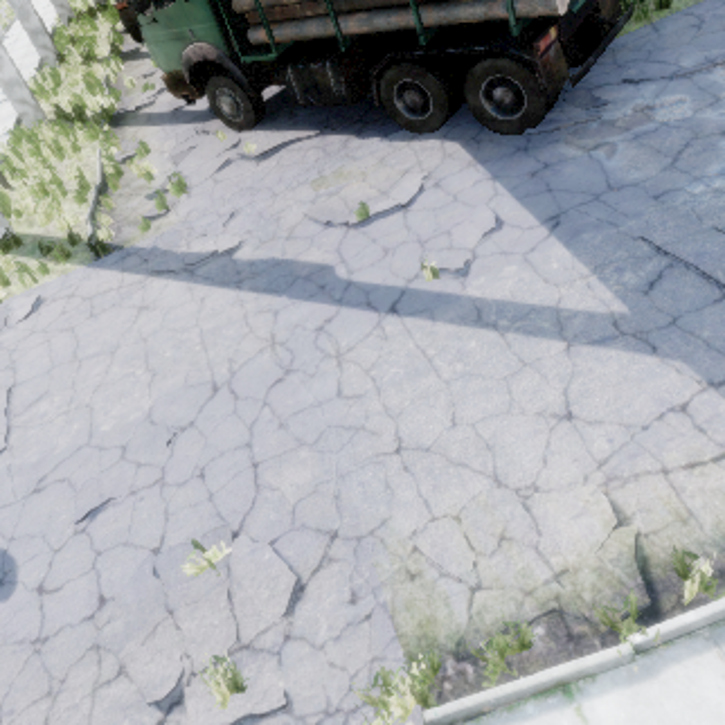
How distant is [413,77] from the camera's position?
1099 cm

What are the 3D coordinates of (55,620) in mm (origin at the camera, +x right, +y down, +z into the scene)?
(-2946, 2433, 6899)

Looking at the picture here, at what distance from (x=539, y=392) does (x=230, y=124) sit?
32.1ft

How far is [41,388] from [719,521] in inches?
323

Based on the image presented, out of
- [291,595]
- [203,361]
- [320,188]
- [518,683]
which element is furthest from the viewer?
[320,188]

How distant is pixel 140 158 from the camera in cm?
1485

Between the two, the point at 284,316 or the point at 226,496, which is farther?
the point at 284,316

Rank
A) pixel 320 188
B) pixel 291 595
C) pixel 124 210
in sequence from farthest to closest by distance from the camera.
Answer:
pixel 124 210 → pixel 320 188 → pixel 291 595

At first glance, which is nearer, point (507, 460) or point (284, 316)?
point (507, 460)

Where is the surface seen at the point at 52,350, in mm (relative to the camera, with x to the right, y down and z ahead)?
(-4609, -202, 10373)

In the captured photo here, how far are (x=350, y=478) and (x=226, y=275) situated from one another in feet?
14.8

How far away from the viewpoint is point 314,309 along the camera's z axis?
9.18m

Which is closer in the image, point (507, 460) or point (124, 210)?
point (507, 460)

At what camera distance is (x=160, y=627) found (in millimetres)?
6520

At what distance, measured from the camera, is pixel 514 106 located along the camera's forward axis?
10647 millimetres

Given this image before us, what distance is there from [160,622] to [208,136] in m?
10.6

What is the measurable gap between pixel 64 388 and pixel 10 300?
3.42m

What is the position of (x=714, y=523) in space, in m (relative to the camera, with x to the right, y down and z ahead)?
(2.62, 1.18, 5.80)

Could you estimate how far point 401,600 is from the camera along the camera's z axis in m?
6.06

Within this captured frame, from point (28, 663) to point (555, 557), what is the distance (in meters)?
4.78

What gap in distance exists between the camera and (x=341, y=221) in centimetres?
1042

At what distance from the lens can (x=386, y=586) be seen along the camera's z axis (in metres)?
6.19

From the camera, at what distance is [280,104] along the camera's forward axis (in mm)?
14625
